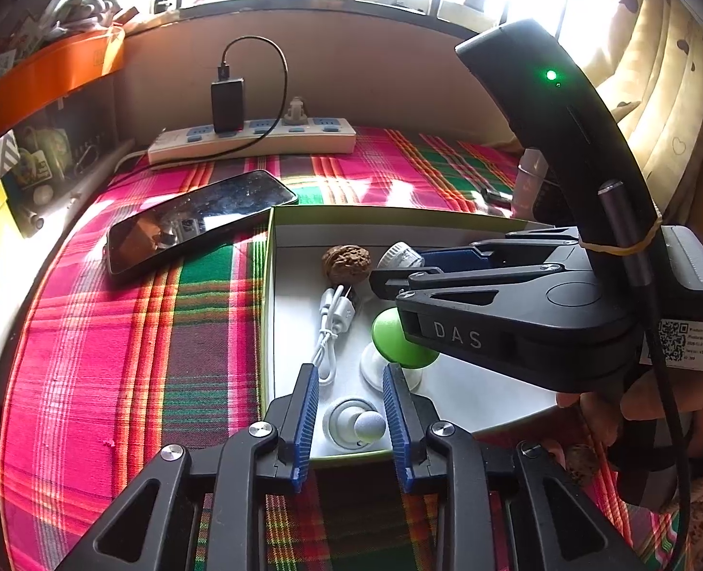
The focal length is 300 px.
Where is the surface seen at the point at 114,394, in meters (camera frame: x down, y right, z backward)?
(0.058, -0.130, -0.116)

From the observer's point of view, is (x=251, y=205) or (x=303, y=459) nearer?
(x=303, y=459)

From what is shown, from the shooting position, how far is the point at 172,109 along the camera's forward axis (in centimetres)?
36.4

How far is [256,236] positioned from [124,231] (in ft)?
0.38

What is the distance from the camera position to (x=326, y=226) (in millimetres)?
193

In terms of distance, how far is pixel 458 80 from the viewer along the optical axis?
1.341 feet

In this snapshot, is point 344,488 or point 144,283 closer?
point 344,488

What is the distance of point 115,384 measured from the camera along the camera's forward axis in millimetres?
120

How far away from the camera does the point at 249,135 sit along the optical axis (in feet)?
0.97

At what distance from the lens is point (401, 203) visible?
0.874 feet

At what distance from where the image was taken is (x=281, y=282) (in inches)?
7.11

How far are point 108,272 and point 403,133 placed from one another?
0.45 metres

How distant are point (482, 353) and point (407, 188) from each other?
0.24 metres

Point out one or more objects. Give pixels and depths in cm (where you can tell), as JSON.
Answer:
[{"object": "lit green lamp", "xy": [550, 75]}, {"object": "QR code", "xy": [671, 340]}, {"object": "small white earbud holder", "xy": [350, 425], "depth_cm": 11.1}]

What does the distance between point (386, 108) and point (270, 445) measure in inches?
20.18

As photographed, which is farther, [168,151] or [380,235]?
[168,151]

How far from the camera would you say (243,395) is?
0.436 feet

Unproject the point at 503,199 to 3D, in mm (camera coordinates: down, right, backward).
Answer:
(-102, 179, -308)
